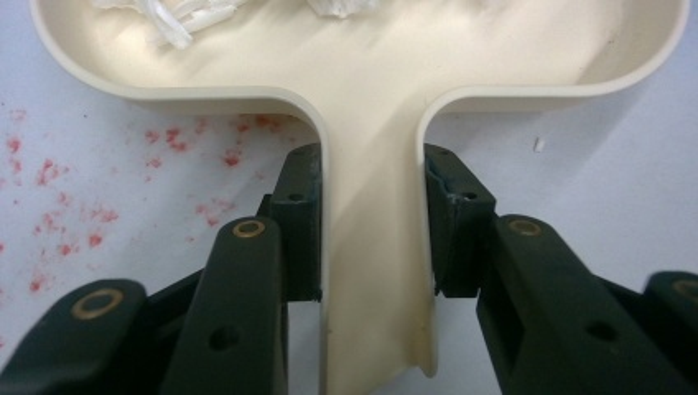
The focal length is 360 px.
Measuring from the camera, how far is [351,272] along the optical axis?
0.326 ft

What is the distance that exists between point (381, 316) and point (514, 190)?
6.4 centimetres

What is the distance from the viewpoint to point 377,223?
10.1 centimetres

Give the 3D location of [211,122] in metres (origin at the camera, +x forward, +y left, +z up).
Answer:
(0.119, 0.045, 0.025)

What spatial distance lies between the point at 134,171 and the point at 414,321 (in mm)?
101

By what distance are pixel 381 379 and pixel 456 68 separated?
0.09 metres

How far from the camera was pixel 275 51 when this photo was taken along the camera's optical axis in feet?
0.35

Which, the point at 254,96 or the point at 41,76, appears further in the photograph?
the point at 41,76

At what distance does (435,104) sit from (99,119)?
0.355ft

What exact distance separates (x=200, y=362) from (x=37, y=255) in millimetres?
110

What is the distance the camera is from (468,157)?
0.12 metres

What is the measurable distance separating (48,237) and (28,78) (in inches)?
2.10

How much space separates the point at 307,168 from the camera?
8.8cm

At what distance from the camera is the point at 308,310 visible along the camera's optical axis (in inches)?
4.38

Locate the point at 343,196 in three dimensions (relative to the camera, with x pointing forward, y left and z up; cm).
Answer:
(10.2, 0.1, 0.0)

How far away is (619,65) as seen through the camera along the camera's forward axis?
103mm

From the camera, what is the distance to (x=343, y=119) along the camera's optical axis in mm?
106

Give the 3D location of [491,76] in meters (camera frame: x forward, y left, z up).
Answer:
(0.108, -0.044, 0.037)

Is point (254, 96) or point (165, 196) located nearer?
point (254, 96)

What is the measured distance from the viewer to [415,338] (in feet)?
0.32

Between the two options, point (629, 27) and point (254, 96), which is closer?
point (254, 96)
